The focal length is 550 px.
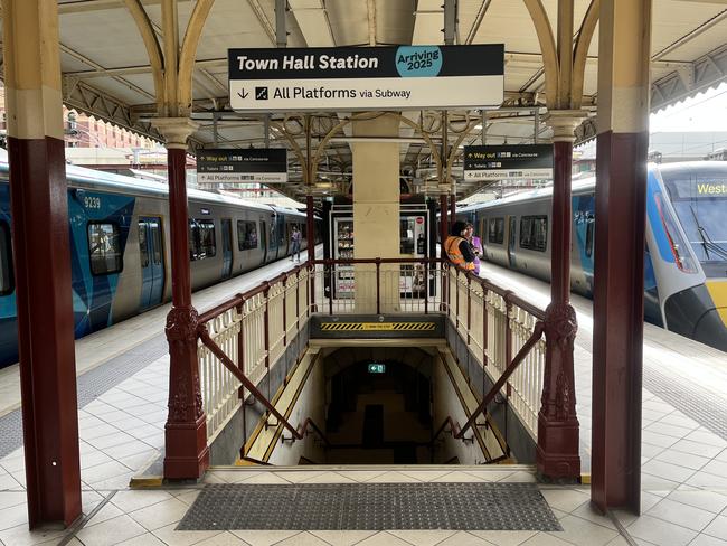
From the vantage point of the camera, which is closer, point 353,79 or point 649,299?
point 353,79

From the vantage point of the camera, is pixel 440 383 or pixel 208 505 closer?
pixel 208 505

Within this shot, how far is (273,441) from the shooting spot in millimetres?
6051

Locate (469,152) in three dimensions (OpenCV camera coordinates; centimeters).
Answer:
(173, -197, 908)

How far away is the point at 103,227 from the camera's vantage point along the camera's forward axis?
8.54 metres

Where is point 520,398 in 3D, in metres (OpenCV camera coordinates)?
(1.29, 1.03, 4.54)

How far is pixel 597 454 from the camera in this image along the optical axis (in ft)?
10.4

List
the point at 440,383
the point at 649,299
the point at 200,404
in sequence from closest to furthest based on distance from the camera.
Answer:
the point at 200,404 < the point at 649,299 < the point at 440,383

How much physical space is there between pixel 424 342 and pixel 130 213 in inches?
215

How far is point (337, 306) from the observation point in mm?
10117

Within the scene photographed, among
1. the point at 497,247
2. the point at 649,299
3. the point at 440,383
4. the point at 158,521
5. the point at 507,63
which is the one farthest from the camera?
the point at 497,247

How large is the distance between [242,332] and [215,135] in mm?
5020

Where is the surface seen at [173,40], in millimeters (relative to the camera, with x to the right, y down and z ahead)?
(-1218, -1491, 3555)

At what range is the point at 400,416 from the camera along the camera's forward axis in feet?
44.1

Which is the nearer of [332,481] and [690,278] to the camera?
[332,481]

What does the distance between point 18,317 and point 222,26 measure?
4.21m

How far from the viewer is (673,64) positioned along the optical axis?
6859 mm

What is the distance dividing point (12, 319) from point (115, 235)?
281cm

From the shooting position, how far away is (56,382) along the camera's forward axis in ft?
9.94

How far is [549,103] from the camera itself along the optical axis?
3646 mm

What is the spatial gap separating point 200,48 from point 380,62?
4043mm

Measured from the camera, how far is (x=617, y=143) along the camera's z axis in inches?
119

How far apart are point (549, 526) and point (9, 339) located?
610cm
